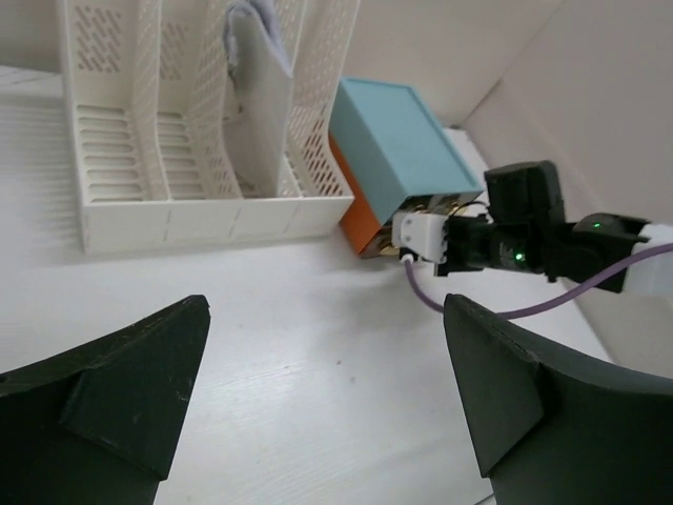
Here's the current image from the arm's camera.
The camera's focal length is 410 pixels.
Which is the closer of the two, the surface at column 492, row 235 or the surface at column 358, row 112?

surface at column 492, row 235

At what distance from the camera does the surface at column 141, row 168 appear, in centimeters? Leave out the unit.

54.5

is the surface at column 242, row 370 closer than 28 centimetres to the camera

no

What is the depth value of the surface at column 192, row 139, in centimeters? Leave out the unit.

60.9

What's the distance to the surface at column 55, row 397 from the camera position, in centimeters? Leave out the unit.

7.0

From this vantage point, how far off is the surface at column 320, row 130, in centimeters? Leave out the unit.

61.5

